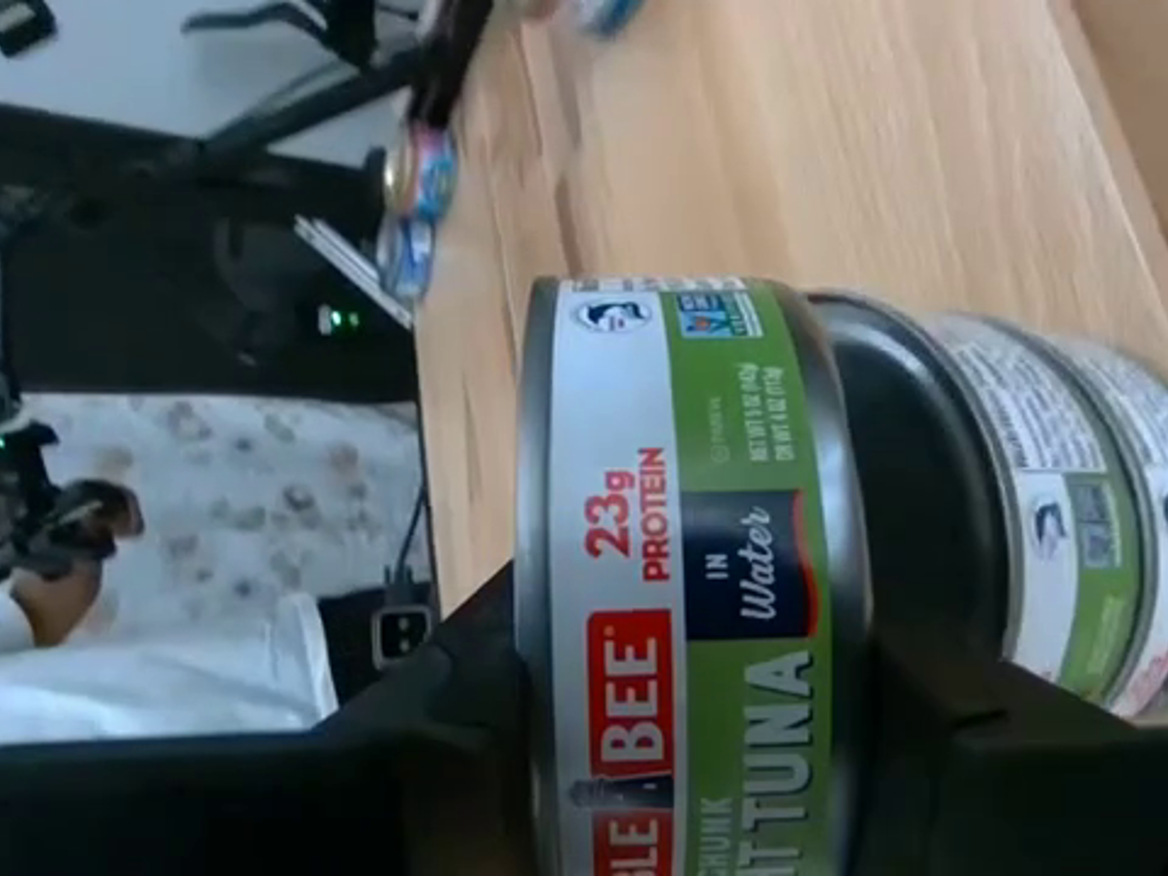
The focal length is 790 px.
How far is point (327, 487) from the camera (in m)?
2.45
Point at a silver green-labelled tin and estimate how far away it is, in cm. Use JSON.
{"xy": [694, 582], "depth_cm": 7.3}
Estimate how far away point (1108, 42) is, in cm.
19.6
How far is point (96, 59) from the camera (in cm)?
294.6
